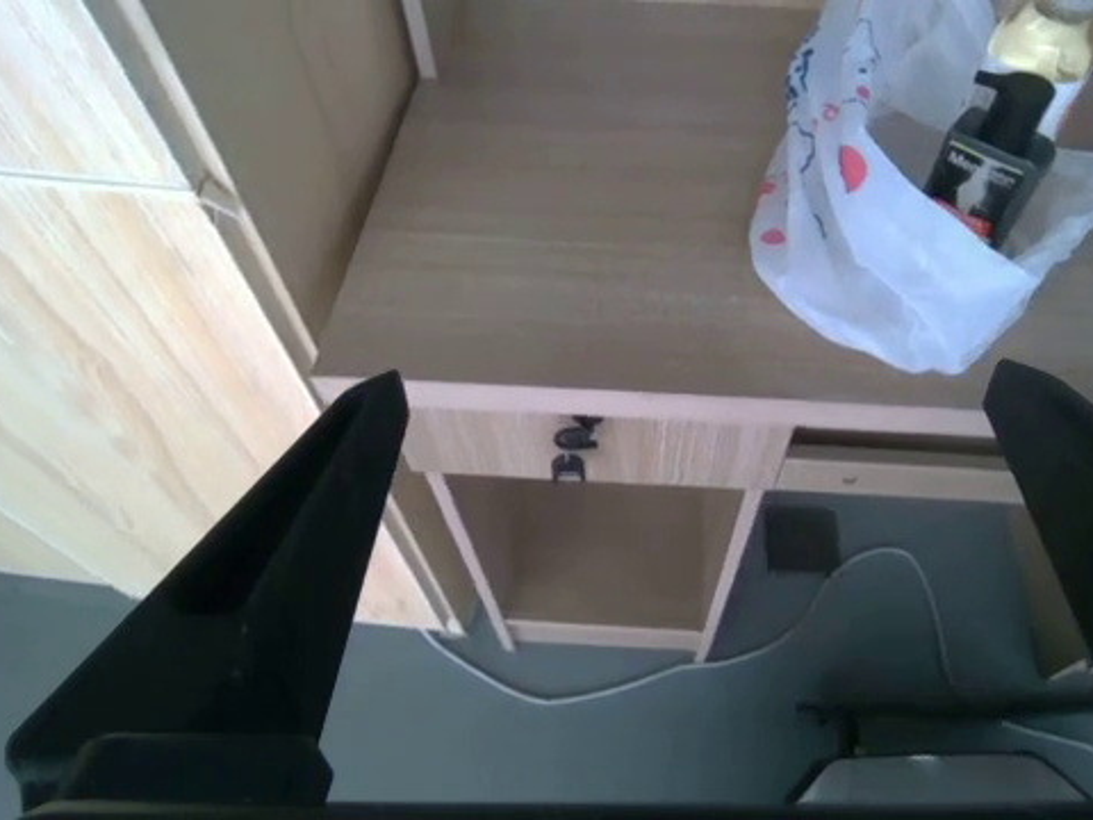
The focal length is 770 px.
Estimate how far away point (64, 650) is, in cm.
110.3
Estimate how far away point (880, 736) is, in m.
1.003
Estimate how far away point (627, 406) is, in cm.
47.1
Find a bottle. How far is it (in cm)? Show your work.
Position in the image: (996, 158)
Edges: (952, 129), (1042, 174)
Apparent span = sqrt((1042 - 952)^2 + (174 - 129)^2) = 101 px
True span: about 5.8 cm
Distance = focal length * true span / apparent span = 770 * 5.8 / 101 = 44.2 cm
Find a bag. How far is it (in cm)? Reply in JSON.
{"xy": [880, 269], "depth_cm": 44.3}
